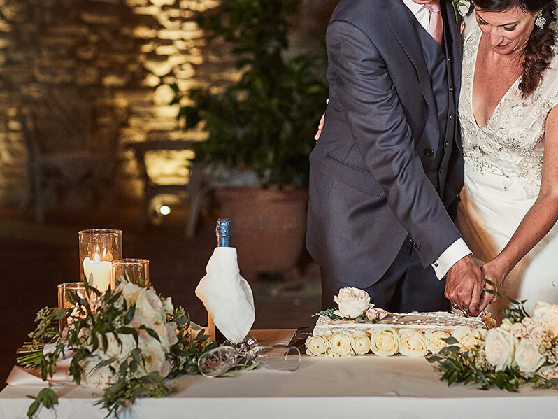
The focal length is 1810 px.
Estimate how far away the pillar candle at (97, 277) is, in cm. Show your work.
Edges: (102, 260), (102, 293)
Actual size: about 8.0 cm
Size in the image = 293 - 260 = 33 px
Distance from the camera = focal length * actual size / size in the image = 1810 * 8.0 / 33 = 438.8 cm
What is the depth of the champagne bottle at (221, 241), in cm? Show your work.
Edges: (222, 218), (214, 335)
Actual size: about 28.1 cm
Size in the image = sqrt((222 - 214)^2 + (335 - 218)^2) = 117 px
Distance from the camera = focal length * actual size / size in the image = 1810 * 28.1 / 117 = 434.7 cm
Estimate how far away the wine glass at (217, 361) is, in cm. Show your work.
Edges: (198, 369), (237, 352)
Actual size: about 10.1 cm
Size in the image = sqrt((237 - 198)^2 + (369 - 352)^2) = 43 px
Distance from the camera = focal length * actual size / size in the image = 1810 * 10.1 / 43 = 425.1 cm
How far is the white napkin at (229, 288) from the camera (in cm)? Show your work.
Edges: (210, 257), (242, 341)
Actual size: about 21.8 cm
Size in the image = sqrt((242 - 210)^2 + (341 - 257)^2) = 90 px
Distance from the camera = focal length * actual size / size in the image = 1810 * 21.8 / 90 = 438.4 cm
